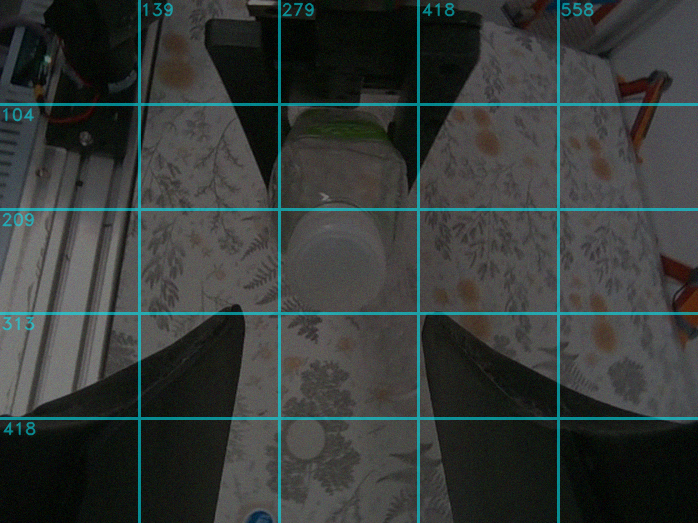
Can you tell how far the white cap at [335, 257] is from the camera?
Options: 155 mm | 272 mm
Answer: 155 mm
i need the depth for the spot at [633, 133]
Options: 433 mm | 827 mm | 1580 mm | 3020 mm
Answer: 827 mm
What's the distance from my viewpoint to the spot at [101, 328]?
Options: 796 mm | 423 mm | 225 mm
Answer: 423 mm
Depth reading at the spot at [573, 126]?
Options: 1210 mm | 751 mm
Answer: 751 mm
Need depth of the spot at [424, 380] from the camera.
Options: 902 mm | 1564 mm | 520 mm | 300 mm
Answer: 520 mm
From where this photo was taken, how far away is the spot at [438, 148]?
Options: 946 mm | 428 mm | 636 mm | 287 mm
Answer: 636 mm
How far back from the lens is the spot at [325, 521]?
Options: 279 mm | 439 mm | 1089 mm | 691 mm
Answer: 439 mm
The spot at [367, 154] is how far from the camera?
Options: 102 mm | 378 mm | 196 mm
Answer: 196 mm
